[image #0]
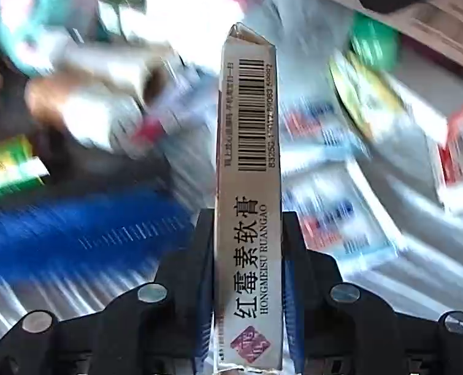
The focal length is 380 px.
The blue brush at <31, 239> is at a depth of 10.3 inches.
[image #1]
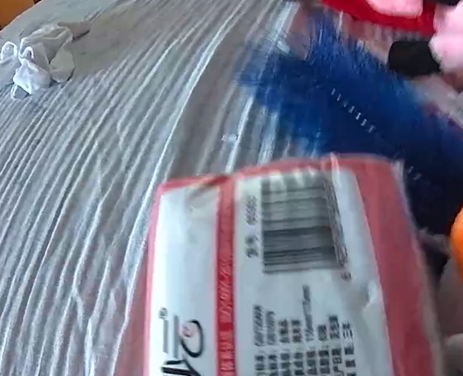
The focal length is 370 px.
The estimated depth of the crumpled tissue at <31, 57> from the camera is 10.7 inches.
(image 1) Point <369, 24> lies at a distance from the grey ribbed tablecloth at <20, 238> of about 11.6 inches.
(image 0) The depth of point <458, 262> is 8.8 inches.
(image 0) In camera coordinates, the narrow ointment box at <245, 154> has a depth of 4.7 inches.
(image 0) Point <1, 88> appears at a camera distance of 15.0 inches.
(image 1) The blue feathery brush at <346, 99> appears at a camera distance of 6.7 inches.
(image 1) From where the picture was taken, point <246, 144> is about 7.8 inches away.
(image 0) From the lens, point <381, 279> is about 9.1 inches away.
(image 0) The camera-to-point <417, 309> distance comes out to 8.5 inches.
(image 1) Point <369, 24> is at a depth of 10.8 inches.
